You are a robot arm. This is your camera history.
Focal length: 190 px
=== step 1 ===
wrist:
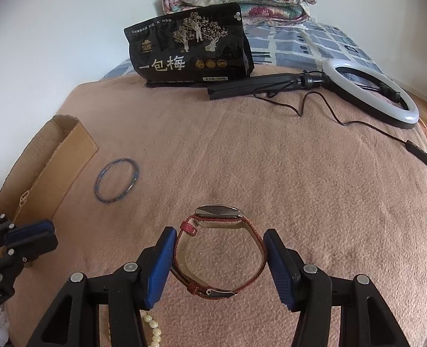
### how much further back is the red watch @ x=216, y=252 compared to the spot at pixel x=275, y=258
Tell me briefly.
Looks like 70 millimetres.

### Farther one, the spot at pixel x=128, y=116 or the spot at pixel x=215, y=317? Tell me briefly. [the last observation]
I think the spot at pixel x=128, y=116.

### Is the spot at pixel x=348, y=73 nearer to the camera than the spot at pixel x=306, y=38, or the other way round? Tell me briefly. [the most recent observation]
The spot at pixel x=348, y=73 is nearer.

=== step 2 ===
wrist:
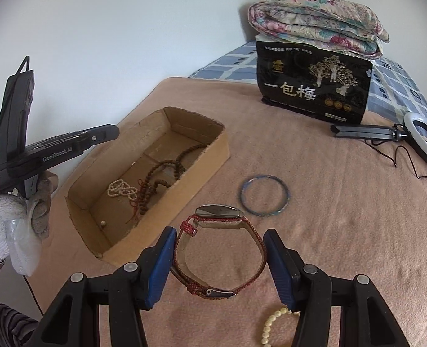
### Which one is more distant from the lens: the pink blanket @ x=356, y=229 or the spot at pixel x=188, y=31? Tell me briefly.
Farther: the spot at pixel x=188, y=31

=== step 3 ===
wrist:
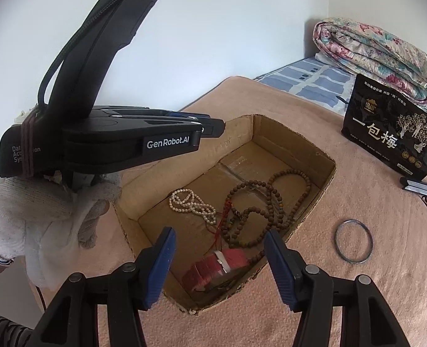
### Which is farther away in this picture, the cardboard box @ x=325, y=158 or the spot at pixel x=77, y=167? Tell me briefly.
The cardboard box @ x=325, y=158 is further.

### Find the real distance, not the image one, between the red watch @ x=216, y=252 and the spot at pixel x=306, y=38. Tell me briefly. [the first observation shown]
Just about 804 millimetres.

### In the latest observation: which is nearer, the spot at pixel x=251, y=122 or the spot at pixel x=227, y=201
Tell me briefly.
Pretty sure it's the spot at pixel x=227, y=201.

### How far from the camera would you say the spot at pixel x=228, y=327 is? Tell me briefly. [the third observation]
161 millimetres from the camera.

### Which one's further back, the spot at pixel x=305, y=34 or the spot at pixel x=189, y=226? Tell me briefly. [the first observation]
The spot at pixel x=305, y=34 is further away.

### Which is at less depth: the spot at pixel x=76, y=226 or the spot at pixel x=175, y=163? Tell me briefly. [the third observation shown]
Going with the spot at pixel x=76, y=226.

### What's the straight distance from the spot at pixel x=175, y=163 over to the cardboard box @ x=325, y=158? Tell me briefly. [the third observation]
About 210 millimetres.

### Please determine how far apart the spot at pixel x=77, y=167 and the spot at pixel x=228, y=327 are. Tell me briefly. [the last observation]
210 millimetres

